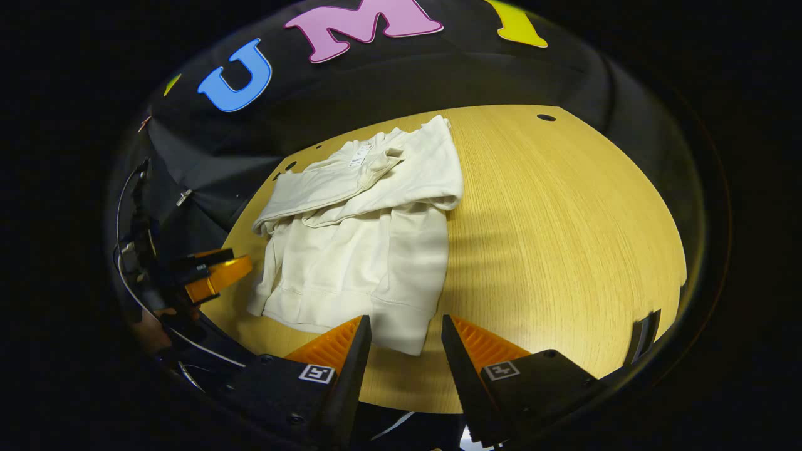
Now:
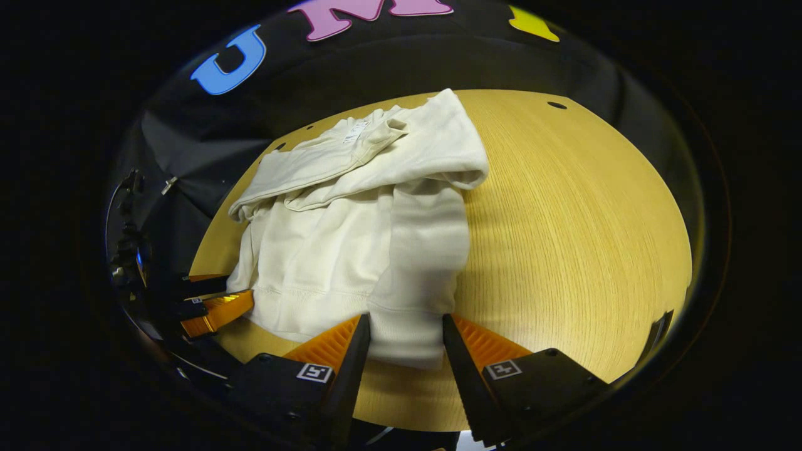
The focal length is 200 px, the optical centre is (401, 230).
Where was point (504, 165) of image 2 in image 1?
[484, 184]
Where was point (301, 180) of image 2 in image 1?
[316, 202]
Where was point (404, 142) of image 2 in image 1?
[401, 168]
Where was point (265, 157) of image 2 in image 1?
[280, 177]
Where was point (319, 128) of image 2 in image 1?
[328, 149]
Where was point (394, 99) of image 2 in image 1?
[395, 119]
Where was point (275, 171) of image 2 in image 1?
[291, 192]
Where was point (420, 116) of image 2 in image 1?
[415, 143]
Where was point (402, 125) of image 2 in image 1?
[399, 153]
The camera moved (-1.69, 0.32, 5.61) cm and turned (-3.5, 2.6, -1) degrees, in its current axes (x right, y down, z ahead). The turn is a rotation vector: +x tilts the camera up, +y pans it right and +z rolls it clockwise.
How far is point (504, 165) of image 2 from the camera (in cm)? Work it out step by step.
In image 1: (484, 184)
Lens distortion: too large to triangulate
Estimated depth ≈ 22.2 cm
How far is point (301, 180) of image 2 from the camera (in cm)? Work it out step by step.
In image 1: (316, 202)
Lens distortion: too large to triangulate
Estimated depth ≈ 25.9 cm
